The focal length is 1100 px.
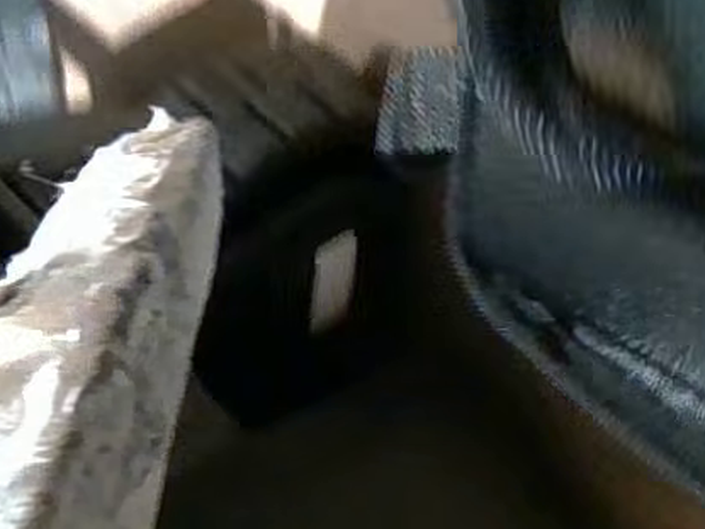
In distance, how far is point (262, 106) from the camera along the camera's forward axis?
423 millimetres

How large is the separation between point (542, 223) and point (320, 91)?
0.228 metres

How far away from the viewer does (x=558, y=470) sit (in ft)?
1.625

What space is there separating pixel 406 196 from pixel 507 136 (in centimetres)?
21.6

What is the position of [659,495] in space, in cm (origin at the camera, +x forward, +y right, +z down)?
(45.3, 13.0, 9.8)

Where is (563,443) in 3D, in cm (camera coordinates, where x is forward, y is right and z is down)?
(48.2, 9.4, 8.0)

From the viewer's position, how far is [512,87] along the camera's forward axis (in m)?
0.213

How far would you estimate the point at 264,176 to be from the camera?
0.399 metres

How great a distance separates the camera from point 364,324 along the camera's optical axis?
48.2cm

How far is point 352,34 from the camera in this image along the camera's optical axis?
0.495m

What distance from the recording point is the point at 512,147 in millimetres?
222

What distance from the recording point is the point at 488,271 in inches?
9.75

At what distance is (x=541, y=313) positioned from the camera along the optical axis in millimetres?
242

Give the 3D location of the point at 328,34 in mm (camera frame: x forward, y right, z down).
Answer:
(509, -10, -106)

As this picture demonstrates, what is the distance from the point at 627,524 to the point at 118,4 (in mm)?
410
